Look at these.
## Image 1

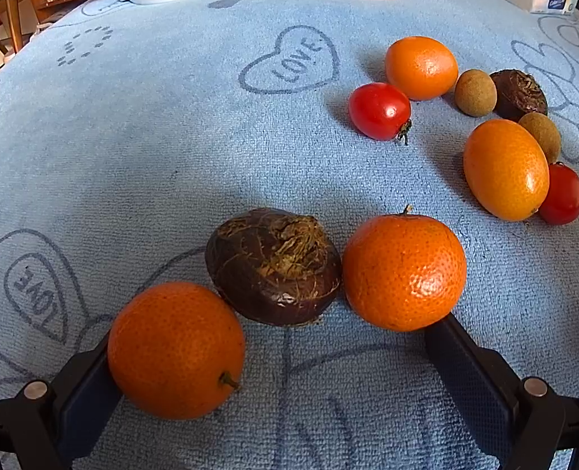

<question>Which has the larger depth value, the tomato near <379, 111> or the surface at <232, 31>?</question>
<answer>surface at <232, 31></answer>
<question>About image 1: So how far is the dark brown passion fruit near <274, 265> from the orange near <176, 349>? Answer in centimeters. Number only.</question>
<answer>3.4</answer>
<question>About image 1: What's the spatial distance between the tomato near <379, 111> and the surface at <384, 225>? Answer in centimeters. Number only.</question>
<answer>6.8</answer>
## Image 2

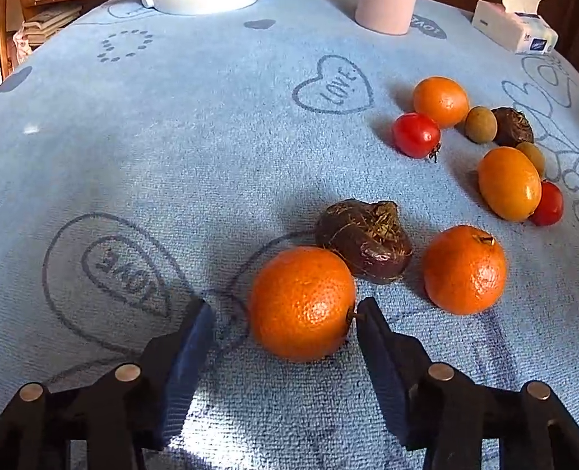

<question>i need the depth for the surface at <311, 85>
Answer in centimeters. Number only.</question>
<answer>23.1</answer>
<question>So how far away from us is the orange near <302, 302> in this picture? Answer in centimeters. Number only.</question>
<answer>10.4</answer>
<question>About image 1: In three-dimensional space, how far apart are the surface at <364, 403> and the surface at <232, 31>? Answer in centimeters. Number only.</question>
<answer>24.2</answer>
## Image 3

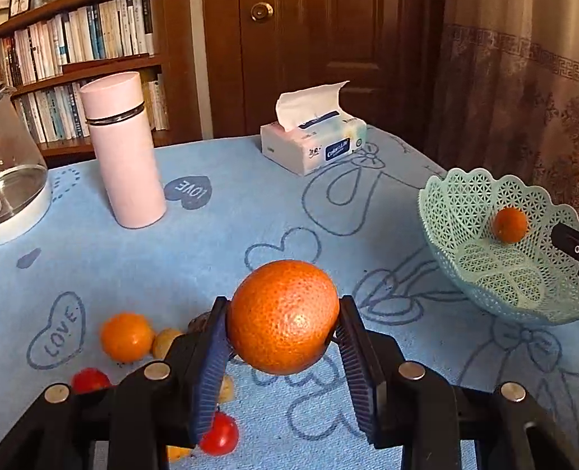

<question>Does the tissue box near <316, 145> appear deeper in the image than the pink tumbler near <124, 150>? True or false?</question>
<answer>True.</answer>
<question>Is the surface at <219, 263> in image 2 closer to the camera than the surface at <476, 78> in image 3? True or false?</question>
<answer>True.</answer>
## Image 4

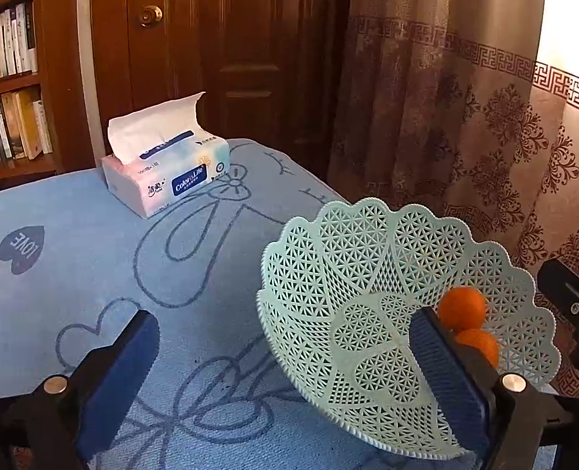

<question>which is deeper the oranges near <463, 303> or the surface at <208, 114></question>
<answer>surface at <208, 114></answer>
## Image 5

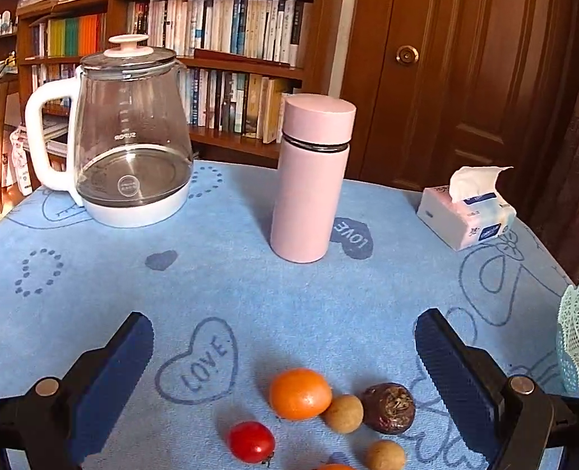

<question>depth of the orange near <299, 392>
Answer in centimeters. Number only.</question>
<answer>20.8</answer>
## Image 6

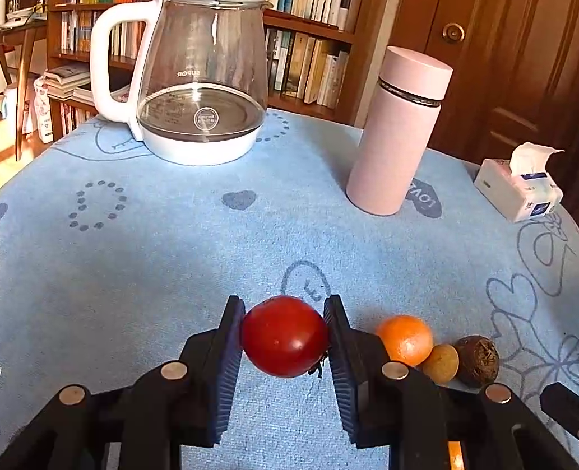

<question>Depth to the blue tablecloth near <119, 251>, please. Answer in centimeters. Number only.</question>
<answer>23.9</answer>
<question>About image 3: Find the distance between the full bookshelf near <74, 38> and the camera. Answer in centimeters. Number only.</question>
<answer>85.2</answer>
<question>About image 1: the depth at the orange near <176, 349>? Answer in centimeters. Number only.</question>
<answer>7.9</answer>
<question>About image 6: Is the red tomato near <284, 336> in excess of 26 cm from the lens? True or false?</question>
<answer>False.</answer>
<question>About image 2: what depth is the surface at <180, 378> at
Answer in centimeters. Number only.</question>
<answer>8.1</answer>
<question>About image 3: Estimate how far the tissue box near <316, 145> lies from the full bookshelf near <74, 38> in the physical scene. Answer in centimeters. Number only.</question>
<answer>102.1</answer>
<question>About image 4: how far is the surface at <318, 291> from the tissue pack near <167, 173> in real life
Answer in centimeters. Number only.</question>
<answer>19.7</answer>
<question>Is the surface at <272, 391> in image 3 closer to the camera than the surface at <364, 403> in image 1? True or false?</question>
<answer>False.</answer>
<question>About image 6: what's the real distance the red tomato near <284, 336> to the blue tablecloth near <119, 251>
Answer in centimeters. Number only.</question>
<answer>18.5</answer>
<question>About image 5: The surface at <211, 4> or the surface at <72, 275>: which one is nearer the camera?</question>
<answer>surface at <72, 275></answer>
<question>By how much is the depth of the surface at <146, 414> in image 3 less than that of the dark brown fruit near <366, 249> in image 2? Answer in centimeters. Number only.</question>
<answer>6.5</answer>
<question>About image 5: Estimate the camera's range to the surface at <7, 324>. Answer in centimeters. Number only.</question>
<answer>21.6</answer>
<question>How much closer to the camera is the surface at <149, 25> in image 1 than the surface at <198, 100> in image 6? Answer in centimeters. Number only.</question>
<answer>7.8</answer>
